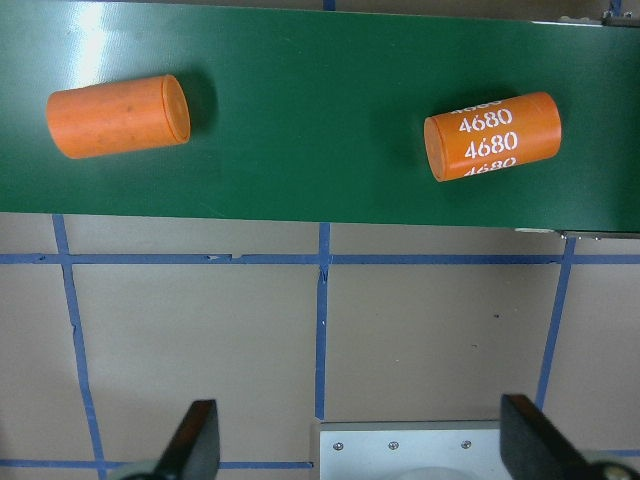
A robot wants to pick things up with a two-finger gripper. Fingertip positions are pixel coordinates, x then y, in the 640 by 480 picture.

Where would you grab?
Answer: [[480, 87], [489, 181]]

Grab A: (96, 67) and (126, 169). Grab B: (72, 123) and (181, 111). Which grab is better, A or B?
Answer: A

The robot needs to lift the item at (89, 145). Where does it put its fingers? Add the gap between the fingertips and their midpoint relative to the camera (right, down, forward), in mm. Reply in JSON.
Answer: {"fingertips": [[115, 66], [139, 165]], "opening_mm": 67, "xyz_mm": [-136, -86, 325]}

